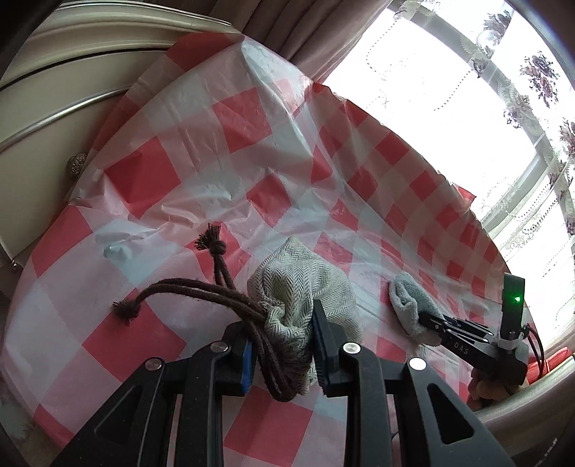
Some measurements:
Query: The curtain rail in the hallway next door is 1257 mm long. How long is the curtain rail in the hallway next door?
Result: The curtain rail in the hallway next door is 1257 mm long.
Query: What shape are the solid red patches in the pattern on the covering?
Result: They are diamond-like squares, as in a checked pattern.
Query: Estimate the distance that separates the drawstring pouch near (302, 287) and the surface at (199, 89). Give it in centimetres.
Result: Approximately 18 cm
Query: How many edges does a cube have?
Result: Twelve edges
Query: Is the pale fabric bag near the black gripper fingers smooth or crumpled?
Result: Crumpled and wrinkled
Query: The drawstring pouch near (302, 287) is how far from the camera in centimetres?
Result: Approximately 11 cm
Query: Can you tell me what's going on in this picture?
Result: Black gripper fingers are at a crumpled pale bag with dark cords on a red and white checked covering, while another robotic gripper is by a piece of light fabric on the right.
